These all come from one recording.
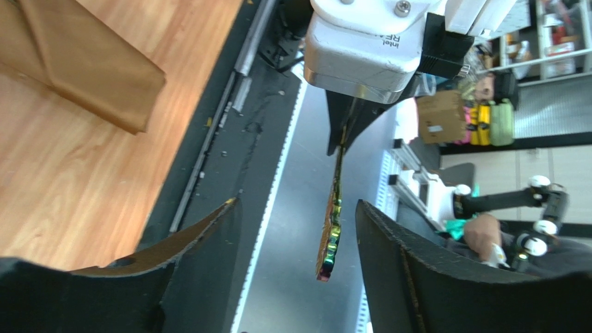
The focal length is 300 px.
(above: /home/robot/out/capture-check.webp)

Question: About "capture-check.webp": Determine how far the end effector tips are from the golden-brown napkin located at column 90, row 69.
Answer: 247mm

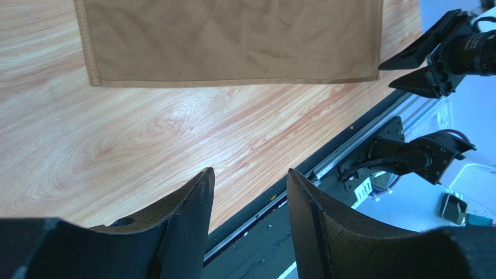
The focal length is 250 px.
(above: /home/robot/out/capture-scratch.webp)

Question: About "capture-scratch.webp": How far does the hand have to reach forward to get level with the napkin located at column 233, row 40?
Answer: 233mm

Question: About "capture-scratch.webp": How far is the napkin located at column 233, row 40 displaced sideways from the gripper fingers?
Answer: 25mm to the left

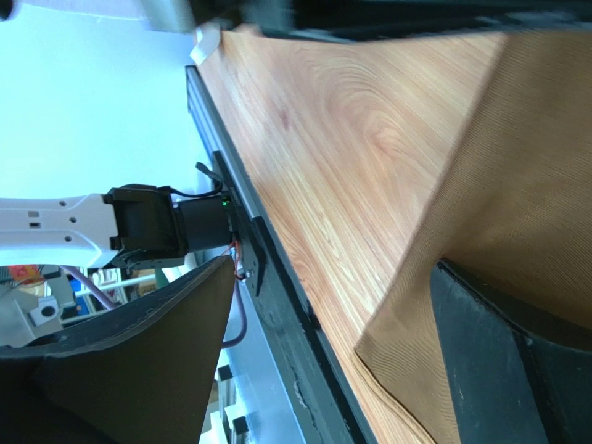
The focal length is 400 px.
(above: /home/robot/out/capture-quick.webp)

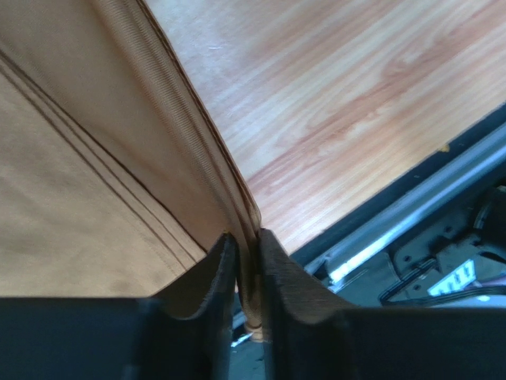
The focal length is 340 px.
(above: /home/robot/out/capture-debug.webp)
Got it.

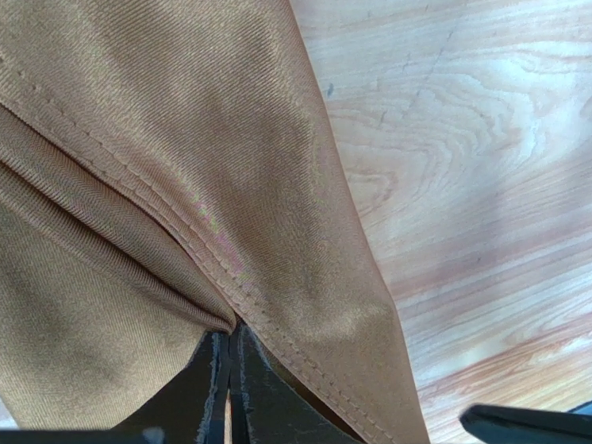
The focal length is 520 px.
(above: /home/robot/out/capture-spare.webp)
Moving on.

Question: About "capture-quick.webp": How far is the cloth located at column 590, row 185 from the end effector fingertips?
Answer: 87mm

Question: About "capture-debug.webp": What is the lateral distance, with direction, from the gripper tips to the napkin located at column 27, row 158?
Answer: 101mm to the left

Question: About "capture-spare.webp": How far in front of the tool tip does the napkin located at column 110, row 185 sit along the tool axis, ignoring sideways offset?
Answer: 15mm

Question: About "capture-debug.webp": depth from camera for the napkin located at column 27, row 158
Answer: 155mm

